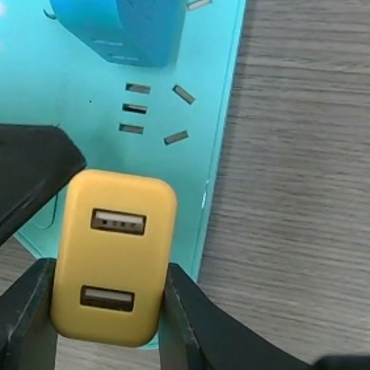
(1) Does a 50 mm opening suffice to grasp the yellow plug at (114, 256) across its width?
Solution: yes
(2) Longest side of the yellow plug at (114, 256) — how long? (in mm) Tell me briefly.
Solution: It comes to about 40 mm.
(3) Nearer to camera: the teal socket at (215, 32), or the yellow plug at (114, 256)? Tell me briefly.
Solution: The yellow plug is closer to the camera.
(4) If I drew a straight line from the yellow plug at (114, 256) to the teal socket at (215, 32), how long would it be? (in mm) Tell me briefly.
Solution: Best guess: 80 mm.
